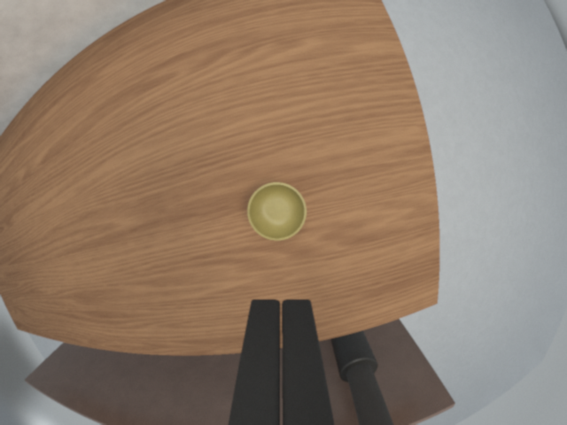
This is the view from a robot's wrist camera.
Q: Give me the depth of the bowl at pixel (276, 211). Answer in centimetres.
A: 36.4 cm from the camera.
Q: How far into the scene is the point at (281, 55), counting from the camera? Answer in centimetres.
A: About 31.9 cm.
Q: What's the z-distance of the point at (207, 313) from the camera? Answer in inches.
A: Looks like 16.1 in.
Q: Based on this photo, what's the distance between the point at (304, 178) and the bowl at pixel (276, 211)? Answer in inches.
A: That's roughly 2.6 in.
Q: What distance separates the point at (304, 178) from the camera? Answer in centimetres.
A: Maybe 35.8 cm.
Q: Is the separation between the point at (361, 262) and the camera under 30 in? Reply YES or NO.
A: YES.
